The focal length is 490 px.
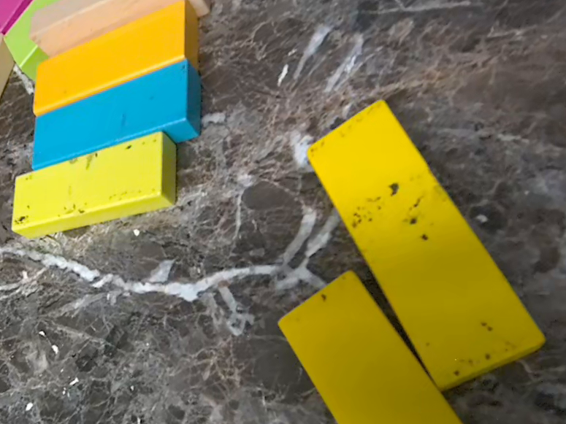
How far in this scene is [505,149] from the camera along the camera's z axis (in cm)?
19.2

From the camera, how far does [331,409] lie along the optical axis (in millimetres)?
162

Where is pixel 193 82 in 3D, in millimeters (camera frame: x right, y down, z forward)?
(-42, -53, 230)

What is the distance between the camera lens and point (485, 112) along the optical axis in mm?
199

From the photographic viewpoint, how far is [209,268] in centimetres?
20.7

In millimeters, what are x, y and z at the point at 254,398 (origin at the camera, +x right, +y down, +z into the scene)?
(-10, 66, 183)

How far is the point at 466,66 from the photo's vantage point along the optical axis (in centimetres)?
20.6

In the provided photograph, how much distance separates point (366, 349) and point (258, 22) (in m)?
0.148

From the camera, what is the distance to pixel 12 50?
27.3 cm

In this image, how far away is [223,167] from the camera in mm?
222

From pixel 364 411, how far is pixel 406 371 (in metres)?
0.017

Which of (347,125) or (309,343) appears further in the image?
(347,125)

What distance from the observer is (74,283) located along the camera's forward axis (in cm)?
22.4

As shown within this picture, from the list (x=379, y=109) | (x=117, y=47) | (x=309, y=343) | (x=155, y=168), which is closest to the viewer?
(x=309, y=343)

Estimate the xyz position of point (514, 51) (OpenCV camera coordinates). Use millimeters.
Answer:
(74, -48, 203)

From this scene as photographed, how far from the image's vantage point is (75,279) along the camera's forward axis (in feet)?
0.738

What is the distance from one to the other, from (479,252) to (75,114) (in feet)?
0.608

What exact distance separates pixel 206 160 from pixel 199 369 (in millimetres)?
87

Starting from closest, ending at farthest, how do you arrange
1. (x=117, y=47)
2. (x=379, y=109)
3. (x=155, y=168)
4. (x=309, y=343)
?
(x=309, y=343) < (x=379, y=109) < (x=155, y=168) < (x=117, y=47)

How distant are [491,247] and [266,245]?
0.075m

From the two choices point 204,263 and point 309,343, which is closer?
point 309,343

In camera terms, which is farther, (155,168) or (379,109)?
(155,168)

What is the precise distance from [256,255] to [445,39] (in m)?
0.099
